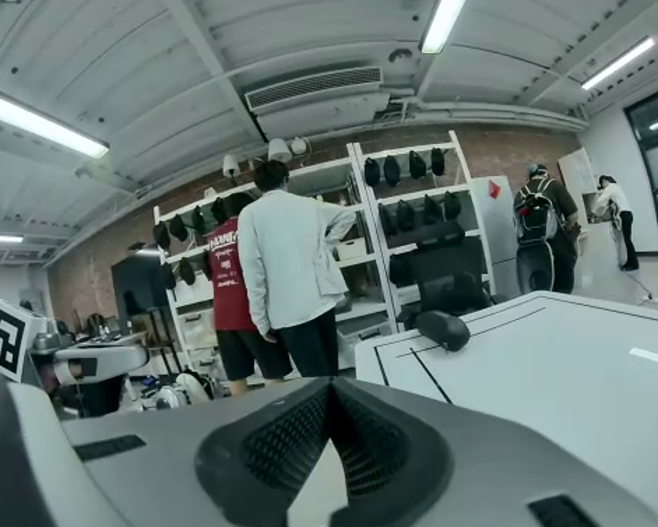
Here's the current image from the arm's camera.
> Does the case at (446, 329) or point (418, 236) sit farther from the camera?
point (418, 236)
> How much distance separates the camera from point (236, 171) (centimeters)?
188.7
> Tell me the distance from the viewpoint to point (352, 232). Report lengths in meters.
2.347
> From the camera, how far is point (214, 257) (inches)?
49.1
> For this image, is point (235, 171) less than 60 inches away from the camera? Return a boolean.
false
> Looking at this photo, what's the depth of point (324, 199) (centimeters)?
234.1
